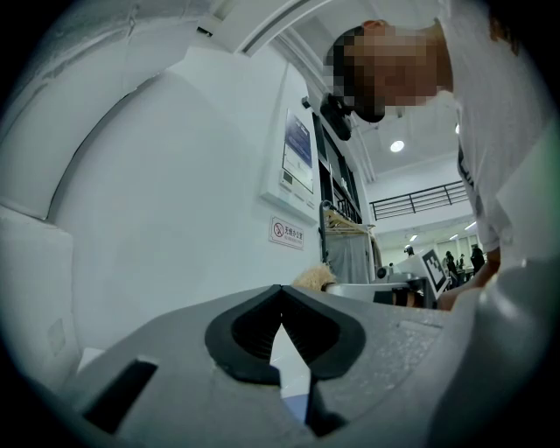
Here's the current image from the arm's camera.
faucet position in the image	Not visible.
